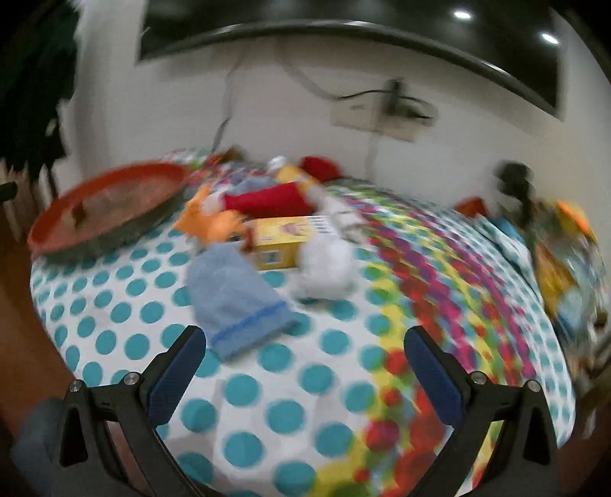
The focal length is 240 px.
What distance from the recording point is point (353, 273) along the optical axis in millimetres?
182

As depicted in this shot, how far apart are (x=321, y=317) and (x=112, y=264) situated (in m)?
0.236

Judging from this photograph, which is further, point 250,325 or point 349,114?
point 349,114

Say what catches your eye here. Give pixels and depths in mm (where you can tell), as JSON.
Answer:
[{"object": "white soft toy", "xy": [328, 263], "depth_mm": 180}, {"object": "red cloth", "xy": [267, 202], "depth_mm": 255}, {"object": "light blue cloth mitt", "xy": [233, 294], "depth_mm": 159}, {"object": "orange cloth", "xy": [210, 221], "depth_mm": 202}, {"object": "yellow box", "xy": [282, 241], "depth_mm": 218}, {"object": "tray", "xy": [50, 237]}]

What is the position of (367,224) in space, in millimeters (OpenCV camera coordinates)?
(91, -50, 327)

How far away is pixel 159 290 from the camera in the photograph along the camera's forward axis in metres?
0.186

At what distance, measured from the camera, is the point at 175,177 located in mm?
387

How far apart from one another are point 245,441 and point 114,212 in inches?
15.06

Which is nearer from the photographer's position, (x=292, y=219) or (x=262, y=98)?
(x=292, y=219)

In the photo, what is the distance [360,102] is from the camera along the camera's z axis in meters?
0.378

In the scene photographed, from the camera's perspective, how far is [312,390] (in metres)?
0.137

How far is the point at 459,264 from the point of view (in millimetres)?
272

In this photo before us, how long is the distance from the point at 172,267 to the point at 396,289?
22.8 cm

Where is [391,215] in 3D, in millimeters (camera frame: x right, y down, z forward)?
(141, -72, 361)

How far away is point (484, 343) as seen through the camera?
0.169 m

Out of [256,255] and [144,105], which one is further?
[144,105]

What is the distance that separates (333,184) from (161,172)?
0.359 metres

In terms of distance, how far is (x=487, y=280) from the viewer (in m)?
0.250
